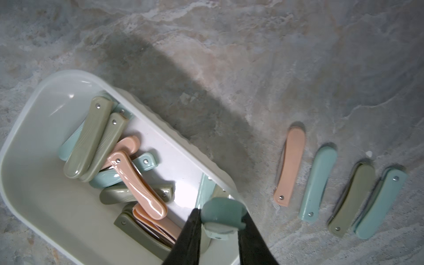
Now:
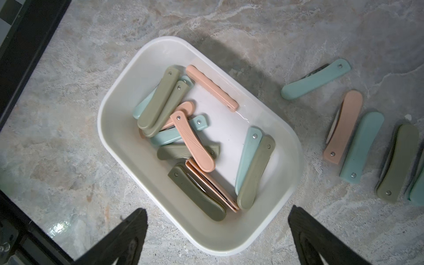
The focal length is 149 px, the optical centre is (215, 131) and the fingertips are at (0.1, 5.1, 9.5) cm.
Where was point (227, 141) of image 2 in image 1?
[182, 179]
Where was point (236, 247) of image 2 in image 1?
out of view
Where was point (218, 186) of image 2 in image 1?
[171, 232]
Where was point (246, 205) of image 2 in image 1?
[202, 249]
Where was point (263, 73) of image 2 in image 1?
[221, 100]
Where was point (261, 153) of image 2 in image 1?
[217, 197]
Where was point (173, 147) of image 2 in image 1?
[118, 191]
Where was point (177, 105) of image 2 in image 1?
[116, 142]
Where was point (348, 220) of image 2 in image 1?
[299, 250]
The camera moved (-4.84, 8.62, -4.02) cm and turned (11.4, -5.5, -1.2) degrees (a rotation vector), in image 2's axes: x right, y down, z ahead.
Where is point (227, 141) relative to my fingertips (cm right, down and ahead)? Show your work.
In image 1: (182, 179)
Lens distortion: small
Without the rotation = (182, 179) rotated by (-11.4, 5.5, 1.2) degrees = (193, 213)
Parallax in y = 213 - 141 = 72 px
Pixels from centre = 213 - 131 = 82 px
Depth = (focal length * move down - pixels from centre * move ahead) / parallax = (149 * 8.62 - 82 * (-4.02)) / 72 = (1284.38 - (-329.64)) / 72 = 1614.02 / 72 = 22.4 cm
Right of the camera = (x - centre x) * depth / focal length = (227 - 215) * 22.4 / 149 = 1.8 cm
Down from the camera = (y - centre y) * depth / focal length = (141 - 131) * 22.4 / 149 = 1.5 cm
Offset = (right, down, depth) - fingertips = (1.8, 1.5, 22.4) - (0.1, 5.1, 9.5) = (1.7, -3.6, 12.9) cm
Between the fingers? no
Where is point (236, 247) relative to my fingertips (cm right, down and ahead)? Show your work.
In image 1: out of view, so can't triangulate
Depth ~ 16.6 cm
Right of the camera ~ 2.3 cm
Down from the camera ~ 12.1 cm
Offset = (right, down, depth) - fingertips = (2.3, 12.1, 16.6) - (0.1, 5.1, 9.5) = (2.2, 7.0, 7.1) cm
Between the fingers? no
